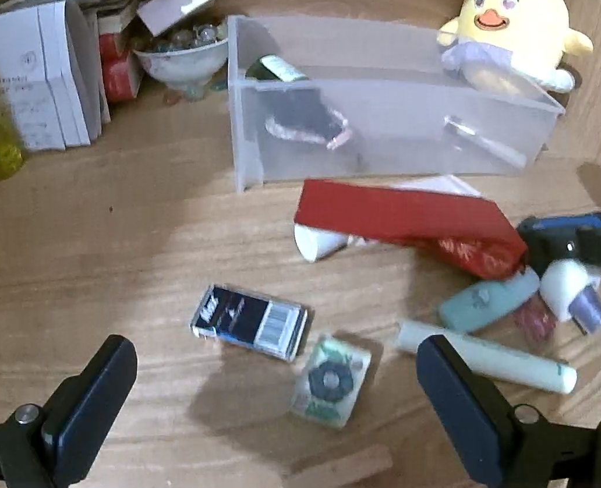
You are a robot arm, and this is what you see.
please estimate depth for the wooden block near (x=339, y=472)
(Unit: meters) approximately 0.106 meters
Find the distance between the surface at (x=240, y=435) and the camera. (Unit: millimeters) approximately 134 millimeters
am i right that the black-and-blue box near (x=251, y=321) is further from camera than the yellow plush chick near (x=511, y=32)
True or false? false
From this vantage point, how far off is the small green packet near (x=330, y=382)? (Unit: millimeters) approximately 140 millimeters
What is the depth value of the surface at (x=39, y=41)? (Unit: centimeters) approximately 18.2 centimeters
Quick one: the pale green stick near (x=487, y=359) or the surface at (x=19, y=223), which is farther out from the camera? the surface at (x=19, y=223)
